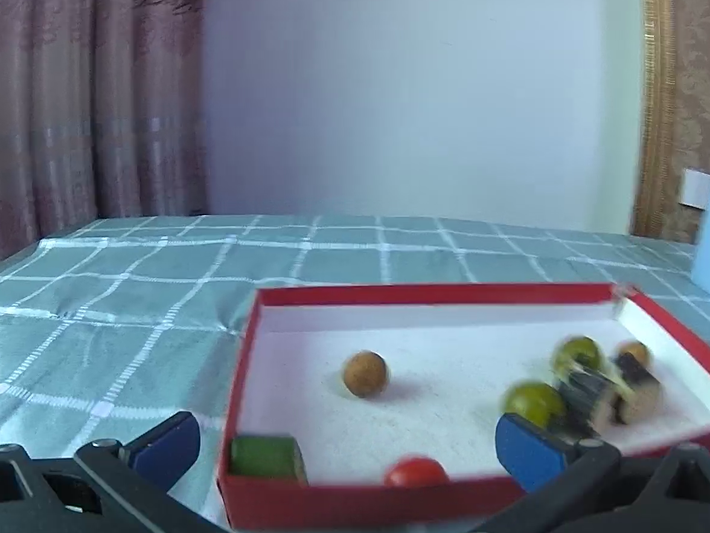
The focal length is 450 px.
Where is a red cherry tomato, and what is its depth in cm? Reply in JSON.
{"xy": [416, 471], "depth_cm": 17.7}
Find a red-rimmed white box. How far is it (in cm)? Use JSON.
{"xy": [453, 345], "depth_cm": 31.6}
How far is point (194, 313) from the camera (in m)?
0.355
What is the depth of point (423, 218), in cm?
67.3
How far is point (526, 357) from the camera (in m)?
0.304
